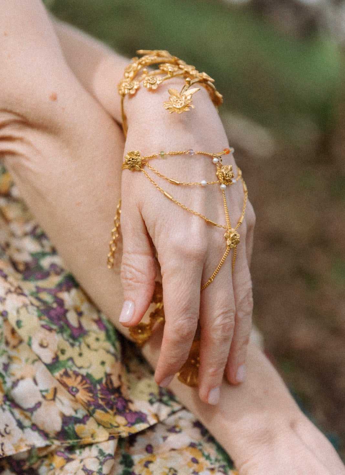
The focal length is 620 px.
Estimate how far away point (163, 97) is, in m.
0.383
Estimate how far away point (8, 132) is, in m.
0.411
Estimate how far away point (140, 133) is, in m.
0.378
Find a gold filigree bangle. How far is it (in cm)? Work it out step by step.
Pixel: (161, 76)
Endpoints: (124, 75), (221, 94)
Span in the image = √((221 - 124)² + (94 - 75)²) = 99 px
True span ≈ 6.3 cm
Distance from the camera = focal length · true span / span in the image = 620 · 6.3 / 99 = 39.5 cm
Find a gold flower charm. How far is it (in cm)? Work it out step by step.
Pixel: (179, 100)
Endpoints: (164, 108), (199, 88)
Span in the image = √((199 - 164)² + (108 - 88)²) = 40 px
True span ≈ 2.4 cm
Distance from the camera = focal length · true span / span in the image = 620 · 2.4 / 40 = 37.2 cm
